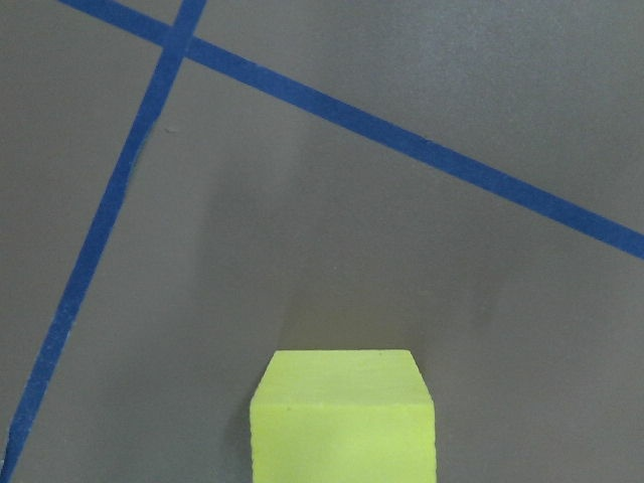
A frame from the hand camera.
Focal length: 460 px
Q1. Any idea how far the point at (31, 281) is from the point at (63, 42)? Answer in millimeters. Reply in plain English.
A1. A string stretched from the point at (31, 281) to the point at (63, 42) would measure 111 mm.

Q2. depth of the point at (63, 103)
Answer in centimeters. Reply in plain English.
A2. Relative to the camera, the point at (63, 103) sits at a depth of 21.1 cm.

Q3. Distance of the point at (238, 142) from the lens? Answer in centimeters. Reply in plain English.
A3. In camera coordinates, the point at (238, 142) has a depth of 21.0 cm.

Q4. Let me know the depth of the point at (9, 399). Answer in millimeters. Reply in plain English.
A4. Looking through the camera, the point at (9, 399) is about 223 mm away.

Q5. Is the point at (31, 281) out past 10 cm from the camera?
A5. yes

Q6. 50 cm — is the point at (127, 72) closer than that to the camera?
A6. yes

